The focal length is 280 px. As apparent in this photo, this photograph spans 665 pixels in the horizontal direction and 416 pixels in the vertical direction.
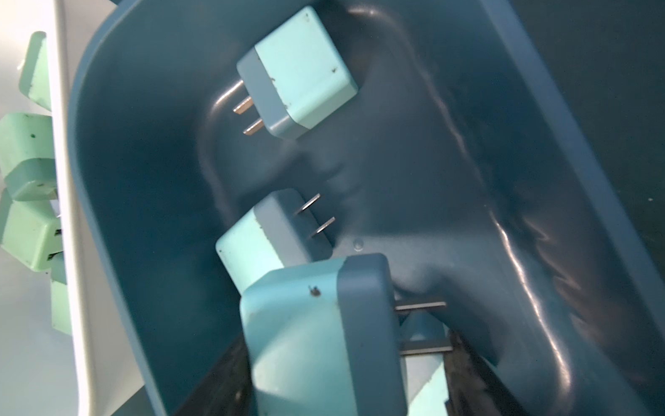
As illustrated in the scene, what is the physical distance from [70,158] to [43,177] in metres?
0.078

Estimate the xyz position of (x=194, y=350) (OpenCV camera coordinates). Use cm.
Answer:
(-6.1, 5.9, 13.0)

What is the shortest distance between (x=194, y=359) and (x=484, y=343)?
5.27 inches

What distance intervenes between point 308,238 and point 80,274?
98mm

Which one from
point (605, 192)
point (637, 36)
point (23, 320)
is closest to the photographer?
point (605, 192)

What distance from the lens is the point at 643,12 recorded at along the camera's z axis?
109 millimetres

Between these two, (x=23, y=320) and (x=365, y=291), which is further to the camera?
(x=23, y=320)

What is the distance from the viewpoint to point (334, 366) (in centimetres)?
8.1

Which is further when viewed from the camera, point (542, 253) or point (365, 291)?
point (542, 253)

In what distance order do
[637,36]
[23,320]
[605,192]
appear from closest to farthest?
[605,192]
[637,36]
[23,320]

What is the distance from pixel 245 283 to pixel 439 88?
0.422ft

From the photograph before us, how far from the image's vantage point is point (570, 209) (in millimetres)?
84

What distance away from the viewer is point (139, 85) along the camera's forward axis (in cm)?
13.1

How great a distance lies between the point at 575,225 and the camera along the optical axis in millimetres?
86

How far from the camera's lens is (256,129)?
6.33 inches

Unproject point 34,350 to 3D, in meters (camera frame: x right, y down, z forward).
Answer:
(-0.208, 0.092, 0.207)

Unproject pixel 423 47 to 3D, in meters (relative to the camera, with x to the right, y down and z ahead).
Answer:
(0.044, -0.072, 0.132)

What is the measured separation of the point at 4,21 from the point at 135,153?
0.543ft

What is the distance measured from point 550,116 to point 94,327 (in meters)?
0.186

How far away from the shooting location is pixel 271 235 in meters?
0.135

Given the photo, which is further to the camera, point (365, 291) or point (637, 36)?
point (637, 36)

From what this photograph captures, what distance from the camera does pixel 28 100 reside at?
0.701ft

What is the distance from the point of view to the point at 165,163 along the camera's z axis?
5.87 inches
